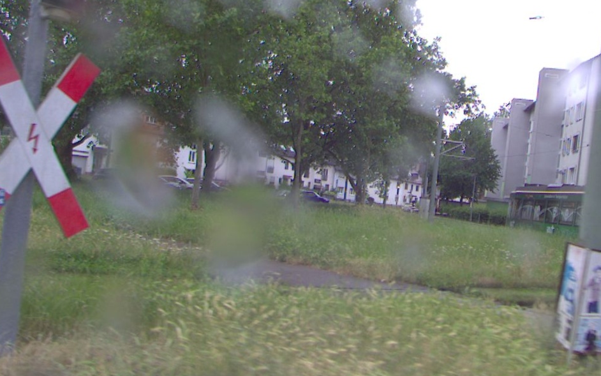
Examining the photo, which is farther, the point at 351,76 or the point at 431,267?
the point at 351,76

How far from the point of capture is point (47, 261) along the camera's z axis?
341 inches

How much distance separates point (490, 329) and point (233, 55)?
14803mm

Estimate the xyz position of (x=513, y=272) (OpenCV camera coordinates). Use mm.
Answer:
(4996, 1914, 14209)

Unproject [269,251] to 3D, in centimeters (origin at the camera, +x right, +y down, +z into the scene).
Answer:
(-59, 124, 1280)

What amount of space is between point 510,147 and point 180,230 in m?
66.7

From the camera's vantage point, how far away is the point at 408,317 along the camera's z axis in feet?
20.5

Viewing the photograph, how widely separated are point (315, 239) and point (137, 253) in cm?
465

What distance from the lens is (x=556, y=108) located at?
57.5 m

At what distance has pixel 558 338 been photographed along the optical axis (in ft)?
18.0

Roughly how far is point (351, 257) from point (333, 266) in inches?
26.4

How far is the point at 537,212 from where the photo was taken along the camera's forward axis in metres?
35.6

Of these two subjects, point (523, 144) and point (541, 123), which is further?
point (523, 144)

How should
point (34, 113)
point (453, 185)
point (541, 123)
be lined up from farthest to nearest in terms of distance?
point (453, 185)
point (541, 123)
point (34, 113)

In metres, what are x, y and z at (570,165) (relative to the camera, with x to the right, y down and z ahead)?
(23.40, -1.91, 52.46)

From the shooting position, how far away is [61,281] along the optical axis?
25.8 feet

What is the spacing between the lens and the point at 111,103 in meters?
4.57

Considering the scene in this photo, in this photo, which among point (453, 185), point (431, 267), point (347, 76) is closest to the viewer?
point (431, 267)

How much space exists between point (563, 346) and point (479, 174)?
67.4 metres

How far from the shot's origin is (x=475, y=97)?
4342cm

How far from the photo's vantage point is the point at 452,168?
6896 cm

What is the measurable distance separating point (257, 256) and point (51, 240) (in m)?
4.37

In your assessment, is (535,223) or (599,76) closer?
(599,76)
